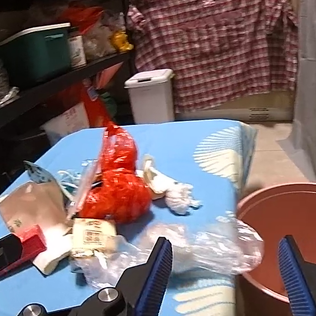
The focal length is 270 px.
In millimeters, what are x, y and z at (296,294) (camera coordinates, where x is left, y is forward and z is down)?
(-44, 72, 46)

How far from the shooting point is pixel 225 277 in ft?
0.81

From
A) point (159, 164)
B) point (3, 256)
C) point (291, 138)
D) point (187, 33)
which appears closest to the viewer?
point (3, 256)

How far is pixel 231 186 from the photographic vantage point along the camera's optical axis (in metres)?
0.39

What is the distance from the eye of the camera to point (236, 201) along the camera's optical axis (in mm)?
361

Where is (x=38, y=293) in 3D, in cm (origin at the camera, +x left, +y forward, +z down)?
(15.4, 27.2, 15.3)

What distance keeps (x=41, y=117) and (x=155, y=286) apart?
2.916ft

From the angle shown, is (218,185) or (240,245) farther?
(218,185)

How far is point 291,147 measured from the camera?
1.09 metres

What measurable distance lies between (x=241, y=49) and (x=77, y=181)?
111.5 centimetres

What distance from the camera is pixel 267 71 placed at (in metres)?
1.19

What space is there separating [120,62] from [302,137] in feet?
2.90

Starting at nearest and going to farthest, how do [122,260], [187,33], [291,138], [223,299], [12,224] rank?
[223,299]
[122,260]
[12,224]
[291,138]
[187,33]

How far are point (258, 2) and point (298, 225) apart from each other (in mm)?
1095

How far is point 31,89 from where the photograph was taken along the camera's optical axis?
0.67 meters

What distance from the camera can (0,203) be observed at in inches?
12.71

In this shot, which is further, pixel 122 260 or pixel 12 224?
pixel 12 224

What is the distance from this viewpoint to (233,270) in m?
0.24

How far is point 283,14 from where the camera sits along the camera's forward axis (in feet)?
3.39

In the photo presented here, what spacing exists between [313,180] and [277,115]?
0.61m

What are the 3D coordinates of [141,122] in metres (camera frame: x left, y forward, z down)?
(0.082, 1.277, -0.165)

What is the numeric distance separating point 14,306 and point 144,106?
106.1 centimetres
